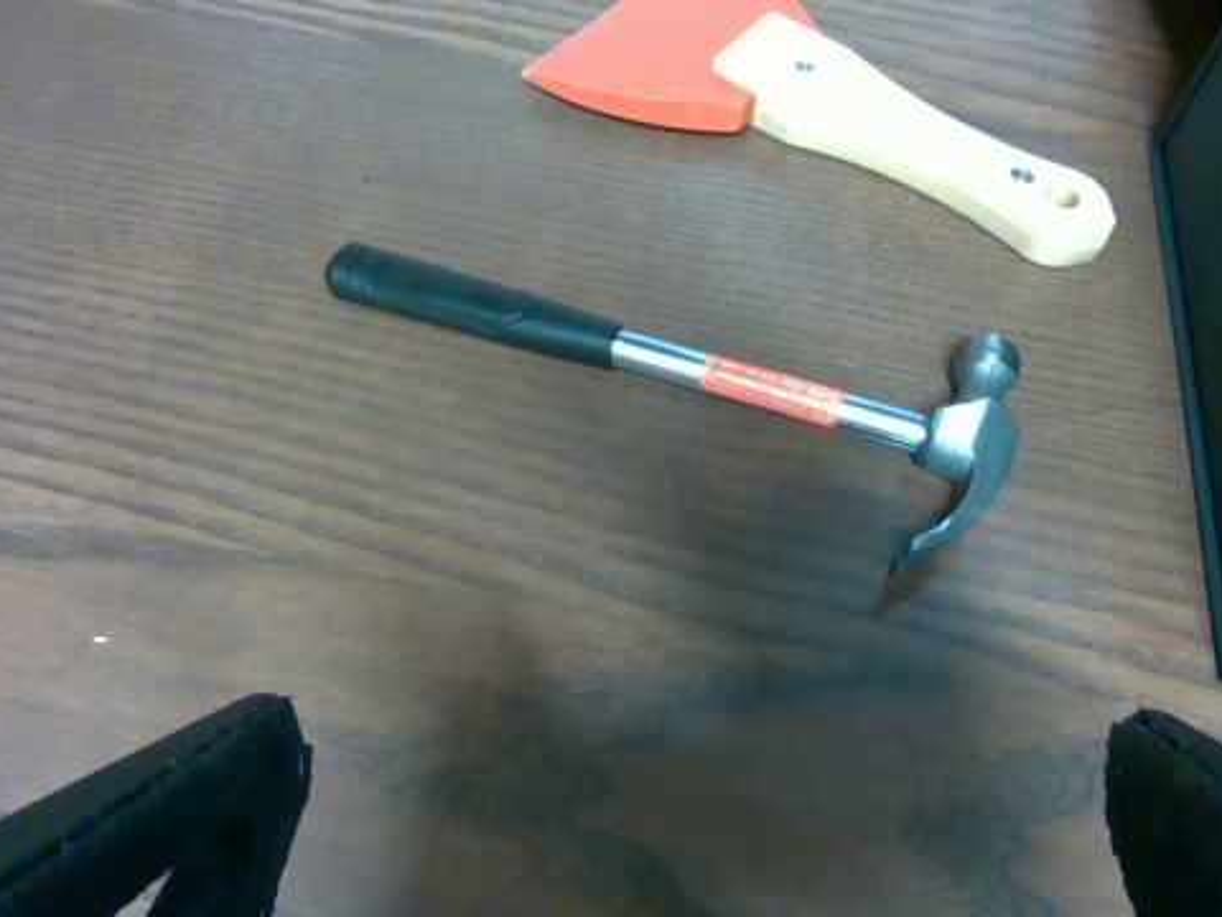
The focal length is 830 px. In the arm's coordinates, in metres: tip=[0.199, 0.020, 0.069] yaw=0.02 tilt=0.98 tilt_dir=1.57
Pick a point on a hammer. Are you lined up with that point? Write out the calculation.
Hammer: at (955, 441)
Spot straight below the gripper: (690, 828)
Offset right in the image ≈ 0.061 m
Offset up in the image ≈ 0.083 m
Image right, in the arm's axes = (cos(yaw), sin(yaw)) = (cos(0.02), sin(0.02)) = (1.000, 0.020)
Image up, in the arm's axes = (-sin(yaw), cos(yaw)) = (-0.020, 1.000)
Move = offset right × image right + offset up × image up = 0.061 × (1.000, 0.020) + 0.083 × (-0.020, 1.000) = (0.059, 0.084) m
Goal = tip + move = (0.199, 0.020) + (0.059, 0.084) = (0.258, 0.104) m
Distance to move = √(0.059² + 0.084²) = 0.103 m
Lined up (within 0.02 m)? 0.103 ≥ 0.02, so no
